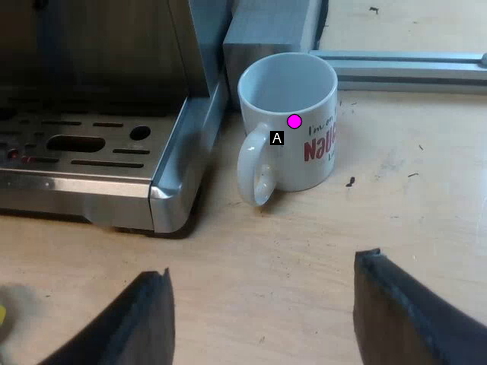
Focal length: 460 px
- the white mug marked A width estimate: 0.077 meters
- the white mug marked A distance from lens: 0.360 meters
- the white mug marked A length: 0.121 meters
